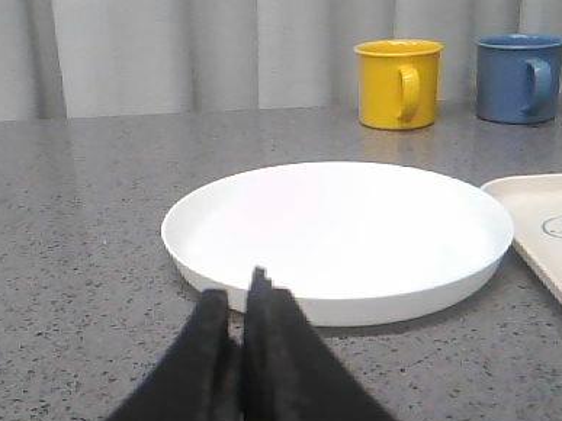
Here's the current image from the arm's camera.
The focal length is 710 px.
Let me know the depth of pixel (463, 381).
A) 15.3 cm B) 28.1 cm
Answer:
B
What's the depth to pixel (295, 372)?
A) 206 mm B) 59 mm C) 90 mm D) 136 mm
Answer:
C
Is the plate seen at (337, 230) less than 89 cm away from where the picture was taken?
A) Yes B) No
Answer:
A
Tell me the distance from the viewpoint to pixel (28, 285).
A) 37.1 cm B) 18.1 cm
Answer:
A
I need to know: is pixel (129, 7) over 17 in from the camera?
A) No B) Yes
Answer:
B
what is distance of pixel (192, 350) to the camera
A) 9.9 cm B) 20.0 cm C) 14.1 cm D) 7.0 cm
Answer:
A
